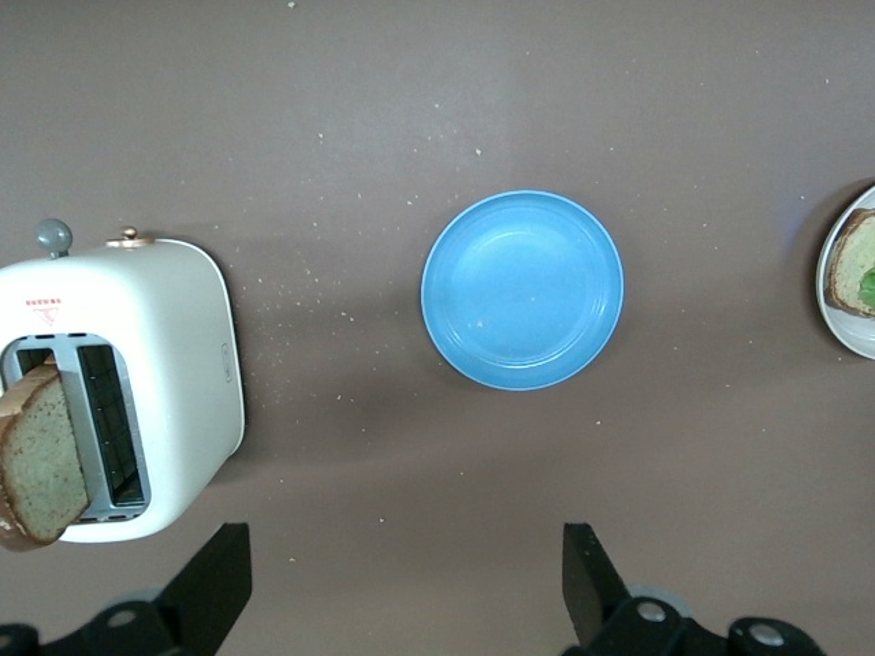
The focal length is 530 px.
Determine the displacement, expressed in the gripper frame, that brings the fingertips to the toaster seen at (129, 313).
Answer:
Left: 0.209 m; up: 0.058 m; forward: 0.210 m.
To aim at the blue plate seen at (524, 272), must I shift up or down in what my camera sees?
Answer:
Up.
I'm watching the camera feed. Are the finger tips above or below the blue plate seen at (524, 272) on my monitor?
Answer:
Below.
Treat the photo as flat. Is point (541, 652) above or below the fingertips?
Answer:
Below.
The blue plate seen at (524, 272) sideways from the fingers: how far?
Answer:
Right: 0.091 m.
